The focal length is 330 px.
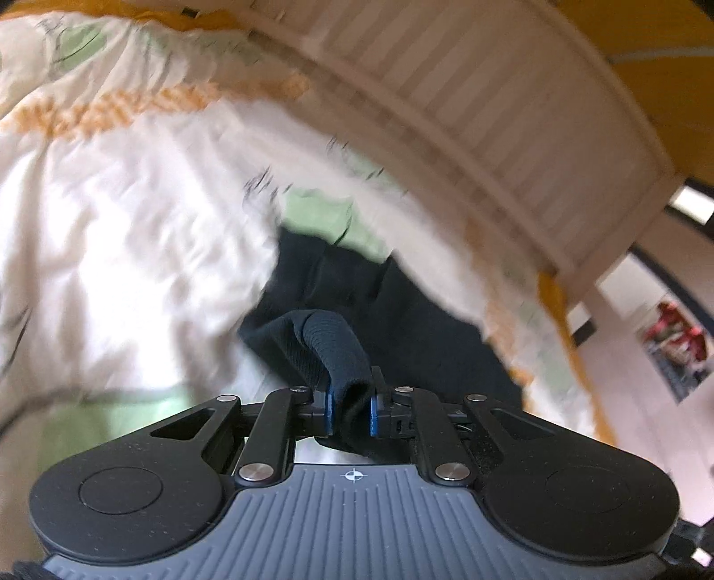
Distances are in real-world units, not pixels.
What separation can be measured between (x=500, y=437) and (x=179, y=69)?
0.803 metres

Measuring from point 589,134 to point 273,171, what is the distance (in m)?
1.271

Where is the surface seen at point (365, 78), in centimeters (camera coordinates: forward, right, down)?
(101.8, 4.3, -79.8)

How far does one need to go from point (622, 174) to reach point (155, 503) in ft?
5.435

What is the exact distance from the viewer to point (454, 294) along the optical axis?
65.7 cm

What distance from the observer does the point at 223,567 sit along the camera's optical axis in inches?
1.35

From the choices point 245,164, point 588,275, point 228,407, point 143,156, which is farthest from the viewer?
point 588,275

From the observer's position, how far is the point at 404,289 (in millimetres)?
438

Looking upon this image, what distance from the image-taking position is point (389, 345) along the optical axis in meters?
0.363

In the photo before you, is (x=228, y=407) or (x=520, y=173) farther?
(x=520, y=173)

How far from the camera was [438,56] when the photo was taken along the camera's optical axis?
95.7cm

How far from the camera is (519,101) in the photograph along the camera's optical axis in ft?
3.236

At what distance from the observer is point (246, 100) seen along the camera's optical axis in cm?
68.0

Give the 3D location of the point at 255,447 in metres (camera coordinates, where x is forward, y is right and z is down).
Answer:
(0.068, -0.022, 0.035)

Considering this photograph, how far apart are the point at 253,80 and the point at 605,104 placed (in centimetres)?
134.7

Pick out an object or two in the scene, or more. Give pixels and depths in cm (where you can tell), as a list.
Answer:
- orange wall (661,89)
- bed (134,232): 25.2 cm
- dark navy garment (402,312): 41.0 cm

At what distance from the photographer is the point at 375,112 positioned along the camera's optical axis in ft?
3.630

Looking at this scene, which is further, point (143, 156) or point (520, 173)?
point (520, 173)
